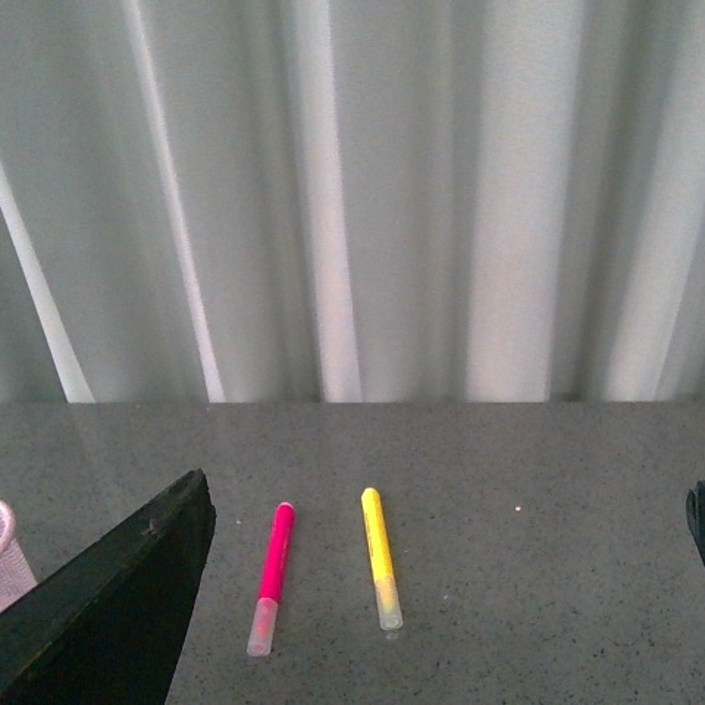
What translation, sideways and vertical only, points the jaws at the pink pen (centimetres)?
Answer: Left 9.9 cm and down 28.5 cm
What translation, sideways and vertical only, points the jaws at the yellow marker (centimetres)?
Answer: Left 1.8 cm and down 28.5 cm
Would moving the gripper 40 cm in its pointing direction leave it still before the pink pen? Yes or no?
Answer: No
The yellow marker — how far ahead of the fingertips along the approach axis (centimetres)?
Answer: 22.6 cm
